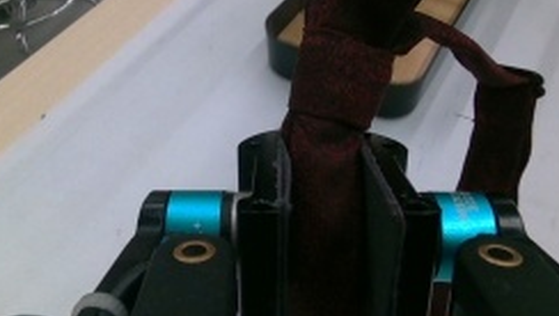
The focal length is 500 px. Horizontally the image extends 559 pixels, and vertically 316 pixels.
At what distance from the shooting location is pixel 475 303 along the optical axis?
63 millimetres

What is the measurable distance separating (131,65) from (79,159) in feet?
0.25

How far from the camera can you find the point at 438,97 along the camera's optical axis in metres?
0.30

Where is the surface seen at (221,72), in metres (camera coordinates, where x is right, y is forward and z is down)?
(-0.037, 0.311, -0.054)

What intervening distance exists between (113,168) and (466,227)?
227mm

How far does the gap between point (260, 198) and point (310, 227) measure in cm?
1.4

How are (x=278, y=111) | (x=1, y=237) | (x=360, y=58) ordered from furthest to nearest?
1. (x=278, y=111)
2. (x=1, y=237)
3. (x=360, y=58)

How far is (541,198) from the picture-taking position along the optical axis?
0.26 meters

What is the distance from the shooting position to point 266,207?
0.08 m

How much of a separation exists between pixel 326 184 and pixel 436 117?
217 millimetres

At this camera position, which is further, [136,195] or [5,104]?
[5,104]

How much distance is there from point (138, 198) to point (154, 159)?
0.083 ft

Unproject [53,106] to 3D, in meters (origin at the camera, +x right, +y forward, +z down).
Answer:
(-0.136, 0.297, -0.031)

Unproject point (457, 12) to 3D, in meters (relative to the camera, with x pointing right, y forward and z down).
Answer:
(0.108, 0.302, -0.089)

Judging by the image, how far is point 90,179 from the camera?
0.870 ft

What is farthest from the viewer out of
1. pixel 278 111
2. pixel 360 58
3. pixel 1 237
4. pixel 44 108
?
pixel 44 108

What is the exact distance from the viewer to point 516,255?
0.221ft

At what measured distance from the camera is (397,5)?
3.32 inches

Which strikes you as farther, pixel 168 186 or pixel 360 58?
pixel 168 186

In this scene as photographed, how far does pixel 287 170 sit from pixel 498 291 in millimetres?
39

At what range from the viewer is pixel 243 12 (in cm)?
34.4

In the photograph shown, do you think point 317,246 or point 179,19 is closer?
point 317,246

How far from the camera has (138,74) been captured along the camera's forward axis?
1.022ft
